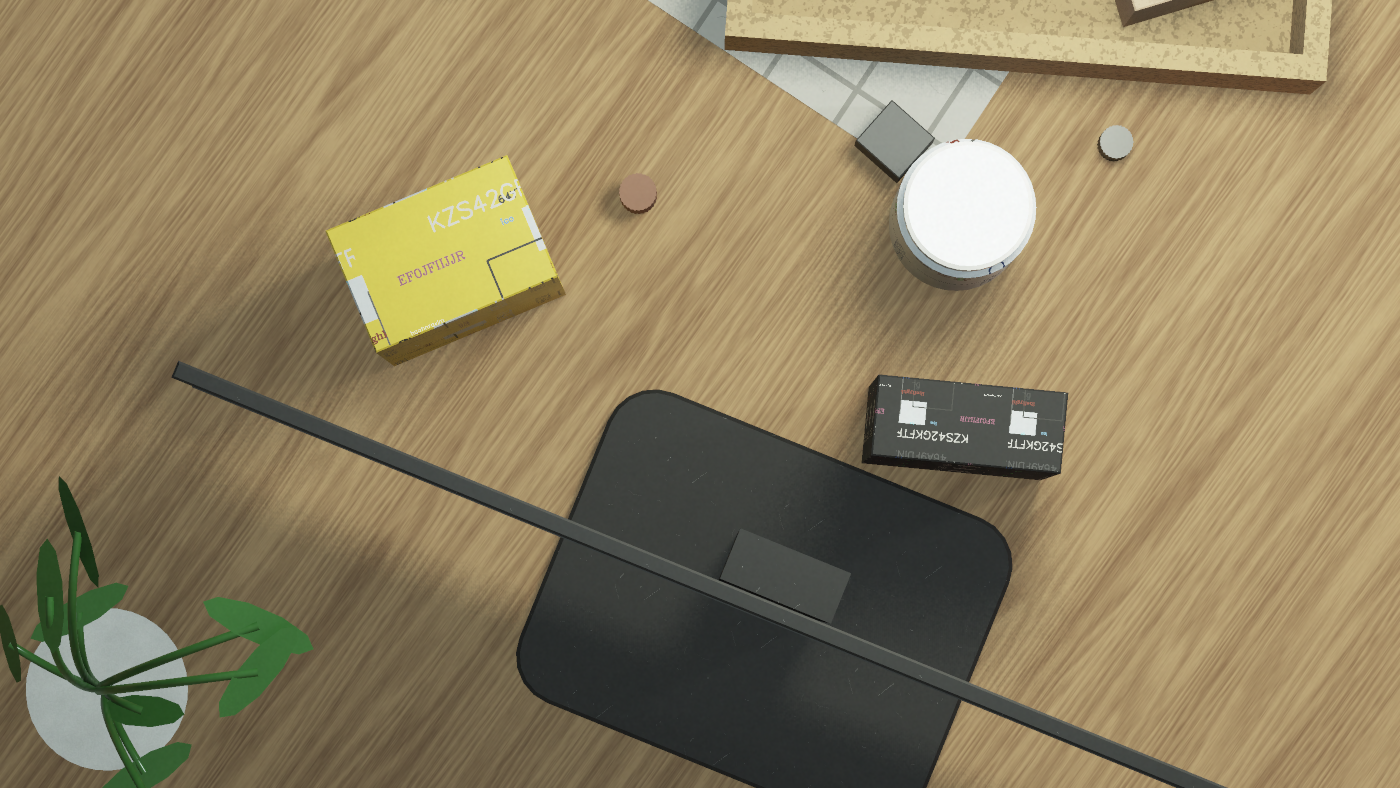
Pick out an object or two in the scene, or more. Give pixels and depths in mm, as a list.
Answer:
- cap (638, 193): 2859 mm
- box (964, 427): 2718 mm

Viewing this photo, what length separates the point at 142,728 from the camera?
9.202 ft

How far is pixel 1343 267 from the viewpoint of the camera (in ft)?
9.466

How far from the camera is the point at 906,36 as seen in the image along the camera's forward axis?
2813 millimetres

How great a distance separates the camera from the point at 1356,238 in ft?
9.467

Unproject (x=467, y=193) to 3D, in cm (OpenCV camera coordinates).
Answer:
(-11.2, -9.7, 272.1)

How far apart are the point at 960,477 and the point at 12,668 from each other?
1.632ft

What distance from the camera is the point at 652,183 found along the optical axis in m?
2.860

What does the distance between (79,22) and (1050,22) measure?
0.496 meters

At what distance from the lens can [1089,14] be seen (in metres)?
2.886

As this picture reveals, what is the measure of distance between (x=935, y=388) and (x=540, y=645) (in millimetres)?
278

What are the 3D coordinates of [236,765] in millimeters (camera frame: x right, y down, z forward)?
(-236, 189, 2876)

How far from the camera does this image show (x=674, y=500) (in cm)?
287.1

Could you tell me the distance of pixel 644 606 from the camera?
286.9cm

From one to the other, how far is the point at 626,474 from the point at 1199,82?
0.352 metres
